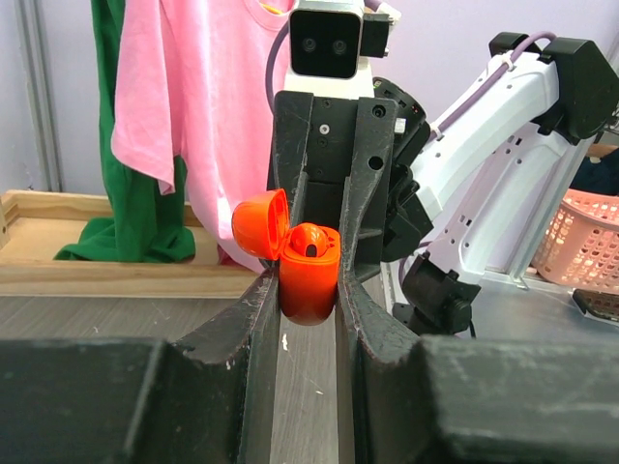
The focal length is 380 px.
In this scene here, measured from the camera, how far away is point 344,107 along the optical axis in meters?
0.223

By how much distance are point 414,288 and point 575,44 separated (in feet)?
1.003

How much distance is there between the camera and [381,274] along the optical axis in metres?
0.728

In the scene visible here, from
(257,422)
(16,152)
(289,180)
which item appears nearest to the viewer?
(257,422)

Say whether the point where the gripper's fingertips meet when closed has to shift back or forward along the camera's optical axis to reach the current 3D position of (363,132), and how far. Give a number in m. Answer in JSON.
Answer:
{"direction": "forward", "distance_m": 0.055}

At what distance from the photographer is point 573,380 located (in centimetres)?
3.2

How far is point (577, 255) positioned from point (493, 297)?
210 millimetres

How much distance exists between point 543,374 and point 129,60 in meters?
0.427

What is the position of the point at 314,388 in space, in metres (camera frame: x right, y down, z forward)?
(0.006, 0.190, 0.464)

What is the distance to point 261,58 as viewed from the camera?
1.671 ft

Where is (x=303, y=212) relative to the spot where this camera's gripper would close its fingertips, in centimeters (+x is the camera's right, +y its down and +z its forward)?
(-0.2, -2.9, 7.7)

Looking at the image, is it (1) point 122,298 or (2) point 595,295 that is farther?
(2) point 595,295

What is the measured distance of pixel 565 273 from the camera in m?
0.781

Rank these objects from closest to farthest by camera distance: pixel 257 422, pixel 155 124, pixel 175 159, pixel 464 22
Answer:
pixel 257 422 < pixel 155 124 < pixel 175 159 < pixel 464 22

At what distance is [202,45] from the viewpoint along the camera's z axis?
39.2cm

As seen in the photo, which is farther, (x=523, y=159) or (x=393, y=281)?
(x=393, y=281)

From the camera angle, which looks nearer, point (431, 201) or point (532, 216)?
point (431, 201)

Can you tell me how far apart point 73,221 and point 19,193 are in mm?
94

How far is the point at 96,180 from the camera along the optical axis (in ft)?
2.704

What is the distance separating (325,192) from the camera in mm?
227

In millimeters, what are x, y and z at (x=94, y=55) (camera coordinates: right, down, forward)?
(-414, -342, 719)

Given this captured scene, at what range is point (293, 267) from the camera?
0.122 meters

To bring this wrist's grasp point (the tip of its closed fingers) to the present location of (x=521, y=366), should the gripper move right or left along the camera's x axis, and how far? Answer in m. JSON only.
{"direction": "right", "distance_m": 0.021}

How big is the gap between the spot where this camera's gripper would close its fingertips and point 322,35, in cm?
14.5

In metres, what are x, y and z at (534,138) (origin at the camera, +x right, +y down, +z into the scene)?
(0.240, -0.101, 0.400)

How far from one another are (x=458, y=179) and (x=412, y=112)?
0.328 feet

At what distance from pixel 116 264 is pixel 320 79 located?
430mm
